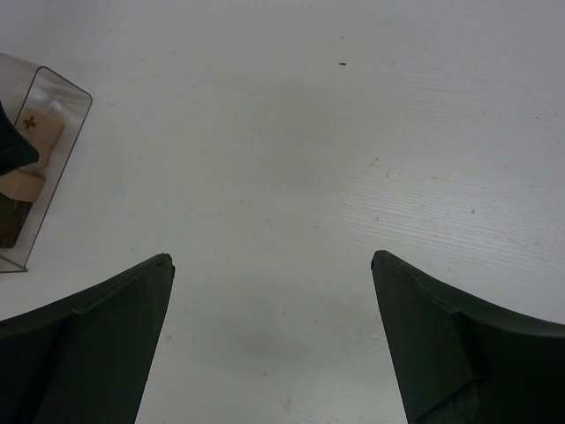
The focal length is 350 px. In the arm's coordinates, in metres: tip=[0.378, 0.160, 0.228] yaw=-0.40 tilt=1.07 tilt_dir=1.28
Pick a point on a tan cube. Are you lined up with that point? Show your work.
Tan cube: at (22, 185)
Spot straight below the gripper: (319, 271)
Gap right in the image ≈ -0.329 m
Gap up in the image ≈ 0.098 m
Image right, in the arm's axes = (cos(yaw), sin(yaw)) = (cos(-0.40), sin(-0.40)) = (0.921, -0.389)
Image up, in the arm's axes = (-sin(yaw), cos(yaw)) = (0.389, 0.921)
Move = gap right × image right + gap up × image up = -0.329 × (0.921, -0.389) + 0.098 × (0.389, 0.921) = (-0.265, 0.218) m
New position = tip + move = (0.378, 0.160) + (-0.265, 0.218) = (0.113, 0.378) m
Length of the move = √((-0.265)² + 0.218²) = 0.343 m
Lined up (within 0.02 m)? 0.343 ≥ 0.02, so no
